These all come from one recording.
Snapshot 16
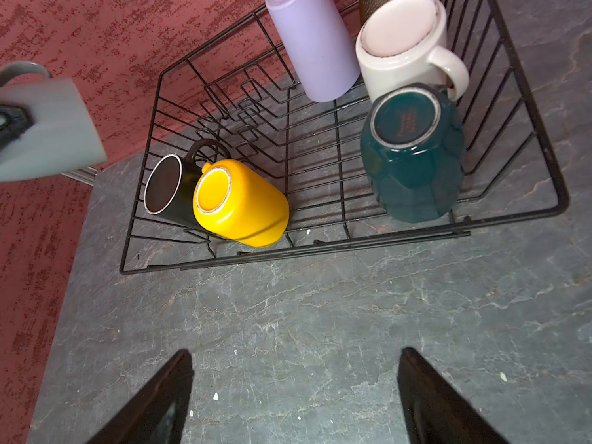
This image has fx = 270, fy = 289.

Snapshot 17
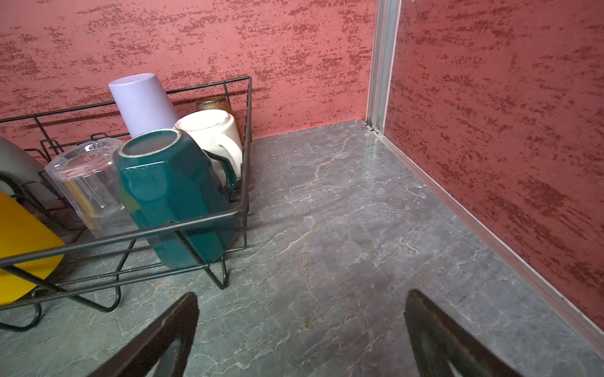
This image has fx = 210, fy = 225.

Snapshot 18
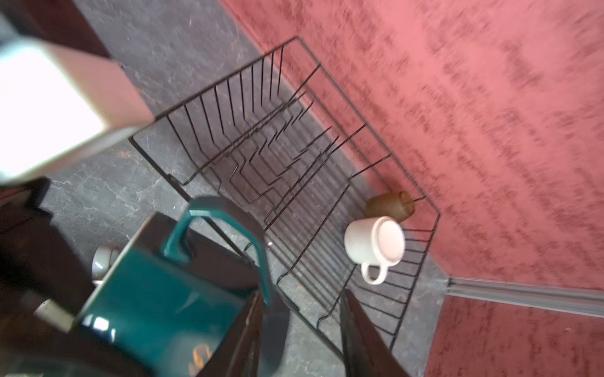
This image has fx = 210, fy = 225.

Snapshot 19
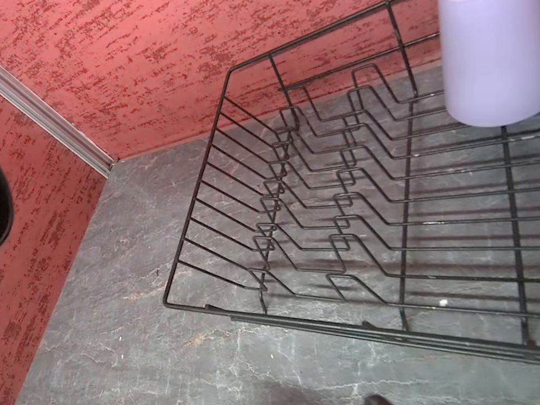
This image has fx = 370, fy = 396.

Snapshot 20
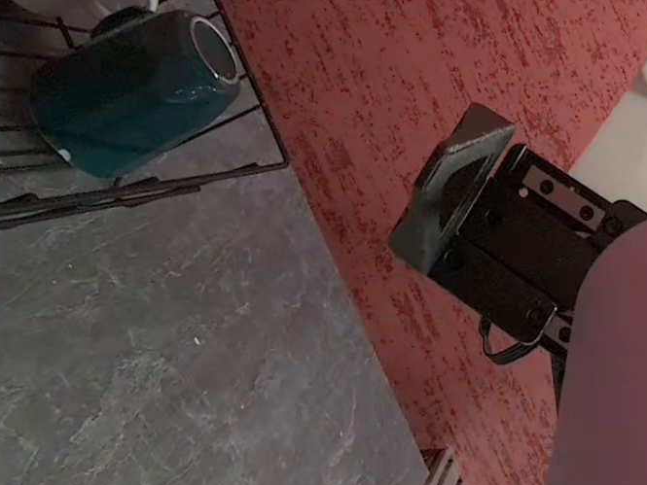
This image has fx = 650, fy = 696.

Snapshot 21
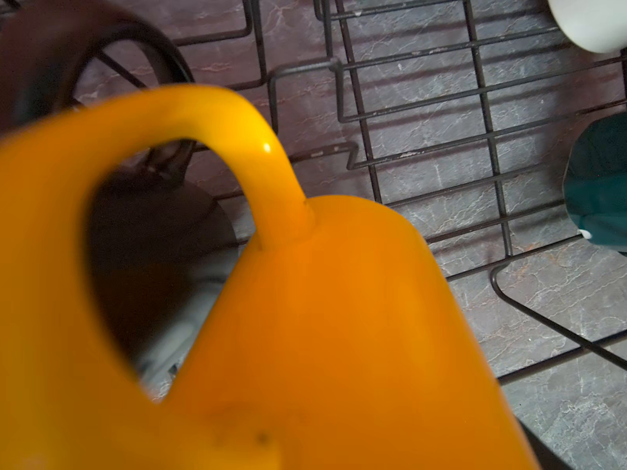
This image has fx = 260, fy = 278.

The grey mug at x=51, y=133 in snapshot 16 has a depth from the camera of 0.229 m.
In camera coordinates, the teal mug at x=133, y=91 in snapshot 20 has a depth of 0.488 m.
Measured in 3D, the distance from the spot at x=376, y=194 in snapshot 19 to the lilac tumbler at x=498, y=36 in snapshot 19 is 0.171 m.
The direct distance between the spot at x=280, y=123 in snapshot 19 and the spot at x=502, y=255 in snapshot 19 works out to 0.332 m.
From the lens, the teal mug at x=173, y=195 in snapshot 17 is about 0.166 m away.
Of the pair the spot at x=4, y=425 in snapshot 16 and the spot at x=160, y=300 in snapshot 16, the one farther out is the spot at x=4, y=425 in snapshot 16.
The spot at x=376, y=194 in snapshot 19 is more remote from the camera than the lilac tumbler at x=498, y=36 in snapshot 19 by 0.109 m.
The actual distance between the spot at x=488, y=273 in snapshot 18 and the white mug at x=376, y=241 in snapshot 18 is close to 0.396 m.
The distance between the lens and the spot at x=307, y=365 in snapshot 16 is 0.316 m.
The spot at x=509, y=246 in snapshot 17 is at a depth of 0.269 m.
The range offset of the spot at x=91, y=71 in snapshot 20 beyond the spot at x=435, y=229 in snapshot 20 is 0.263 m.
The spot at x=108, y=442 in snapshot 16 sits 0.061 m from the camera.
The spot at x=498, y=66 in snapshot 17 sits 0.245 m from the camera.
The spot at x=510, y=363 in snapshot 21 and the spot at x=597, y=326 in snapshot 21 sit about 0.081 m from each other.
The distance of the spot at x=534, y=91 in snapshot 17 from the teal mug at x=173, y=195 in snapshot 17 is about 0.358 m.
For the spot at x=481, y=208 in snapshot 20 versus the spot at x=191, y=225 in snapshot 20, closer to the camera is the spot at x=481, y=208 in snapshot 20.
